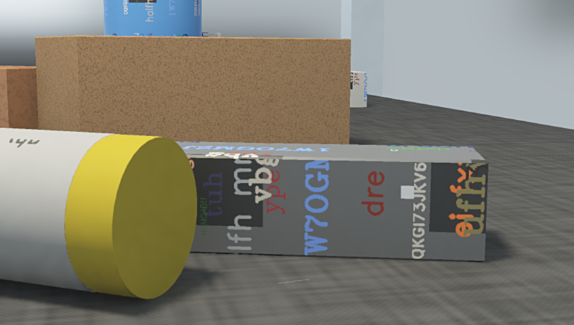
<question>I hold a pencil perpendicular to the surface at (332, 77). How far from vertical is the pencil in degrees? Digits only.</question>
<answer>90</answer>
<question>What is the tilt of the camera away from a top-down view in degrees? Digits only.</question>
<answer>82</answer>
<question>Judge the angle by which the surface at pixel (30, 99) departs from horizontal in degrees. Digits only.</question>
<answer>90</answer>
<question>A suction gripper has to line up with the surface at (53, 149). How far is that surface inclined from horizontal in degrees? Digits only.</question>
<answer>33</answer>
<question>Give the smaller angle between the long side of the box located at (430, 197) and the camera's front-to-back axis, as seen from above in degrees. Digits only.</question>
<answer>84</answer>
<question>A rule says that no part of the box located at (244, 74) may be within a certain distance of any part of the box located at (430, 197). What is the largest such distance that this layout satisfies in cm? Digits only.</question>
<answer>17.5</answer>
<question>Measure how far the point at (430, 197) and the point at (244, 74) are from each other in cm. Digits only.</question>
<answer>27.4</answer>
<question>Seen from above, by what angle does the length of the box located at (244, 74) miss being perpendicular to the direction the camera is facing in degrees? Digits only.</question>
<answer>29</answer>
